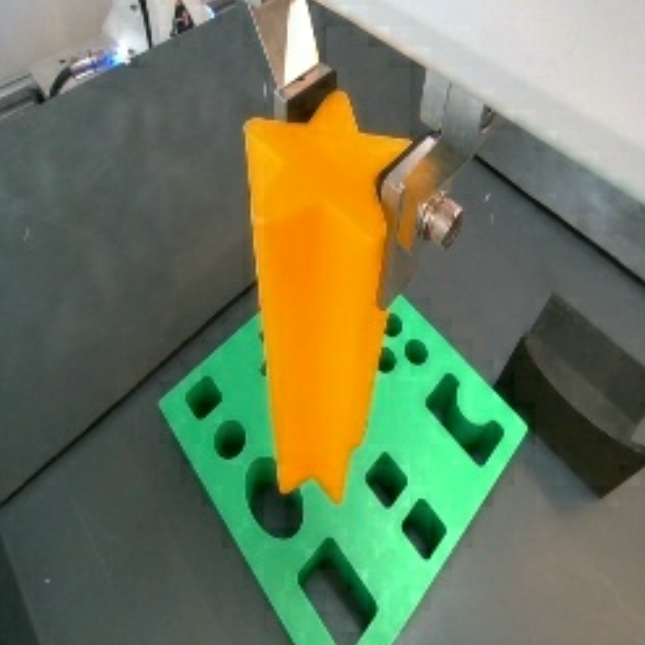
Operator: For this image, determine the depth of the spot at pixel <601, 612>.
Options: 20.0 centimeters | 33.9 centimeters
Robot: 33.9 centimeters
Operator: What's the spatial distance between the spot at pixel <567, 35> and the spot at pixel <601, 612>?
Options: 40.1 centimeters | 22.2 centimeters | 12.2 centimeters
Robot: 40.1 centimeters
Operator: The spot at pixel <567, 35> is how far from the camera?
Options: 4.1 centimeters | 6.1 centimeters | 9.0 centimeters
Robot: 6.1 centimeters
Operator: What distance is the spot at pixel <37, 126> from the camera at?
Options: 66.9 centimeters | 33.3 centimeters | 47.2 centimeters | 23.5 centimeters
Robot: 33.3 centimeters
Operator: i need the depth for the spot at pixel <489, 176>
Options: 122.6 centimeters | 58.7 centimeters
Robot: 58.7 centimeters
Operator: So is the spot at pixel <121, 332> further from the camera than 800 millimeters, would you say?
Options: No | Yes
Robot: No
